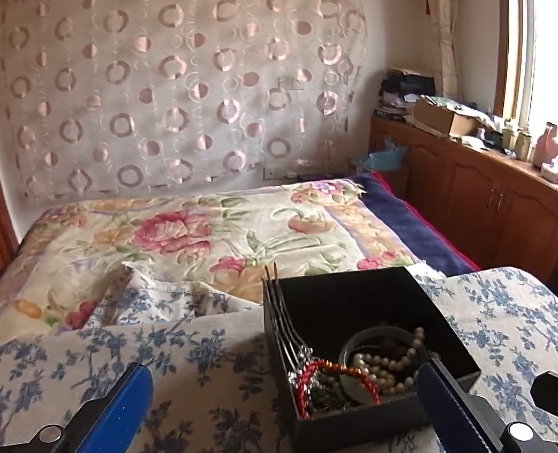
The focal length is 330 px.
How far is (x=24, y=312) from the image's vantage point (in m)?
0.588

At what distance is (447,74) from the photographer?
5.708ft

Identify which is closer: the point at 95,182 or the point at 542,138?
the point at 542,138

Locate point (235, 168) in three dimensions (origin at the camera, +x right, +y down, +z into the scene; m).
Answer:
(-0.272, -0.368, 2.062)

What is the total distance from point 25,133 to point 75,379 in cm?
201.4

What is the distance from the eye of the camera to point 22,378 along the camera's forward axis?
21.1cm

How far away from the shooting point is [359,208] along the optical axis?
124.9cm

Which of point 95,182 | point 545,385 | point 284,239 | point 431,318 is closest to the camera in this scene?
point 545,385

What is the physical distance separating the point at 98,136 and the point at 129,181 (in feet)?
1.144

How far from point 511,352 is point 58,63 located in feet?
7.221

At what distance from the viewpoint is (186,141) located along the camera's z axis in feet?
6.218

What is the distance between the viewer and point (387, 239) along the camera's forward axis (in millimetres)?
1033

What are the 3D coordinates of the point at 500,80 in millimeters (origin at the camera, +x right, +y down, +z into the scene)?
(1260, -906, 1464)

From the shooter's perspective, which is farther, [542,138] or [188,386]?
[542,138]

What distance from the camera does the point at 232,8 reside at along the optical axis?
1.611 metres

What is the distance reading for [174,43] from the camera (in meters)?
1.616

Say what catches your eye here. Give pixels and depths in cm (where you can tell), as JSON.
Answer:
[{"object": "pearl bead strand", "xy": [385, 367]}, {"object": "wooden cabinet", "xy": [500, 190], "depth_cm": 123.4}, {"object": "black open box", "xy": [393, 293], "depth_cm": 27.4}, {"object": "red cord bracelet", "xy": [339, 368]}, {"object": "dark bangle", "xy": [374, 335]}, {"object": "floral quilt", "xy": [200, 233], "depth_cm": 105.3}]

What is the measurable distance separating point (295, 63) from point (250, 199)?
1086 millimetres
